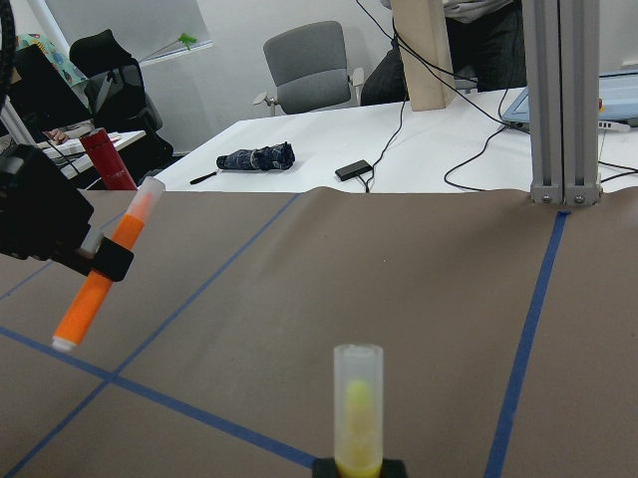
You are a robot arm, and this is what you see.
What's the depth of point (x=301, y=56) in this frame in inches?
About 97.9 inches.

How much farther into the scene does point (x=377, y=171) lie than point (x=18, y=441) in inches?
Point (x=377, y=171) is 20.8 inches farther back.

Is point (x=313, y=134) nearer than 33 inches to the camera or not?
No.

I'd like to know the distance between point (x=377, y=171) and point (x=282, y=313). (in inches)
About 21.9 inches, straight-line.

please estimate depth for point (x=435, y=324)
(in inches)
Roughly 17.1 inches.

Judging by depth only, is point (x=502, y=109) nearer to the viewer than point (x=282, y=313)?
No.

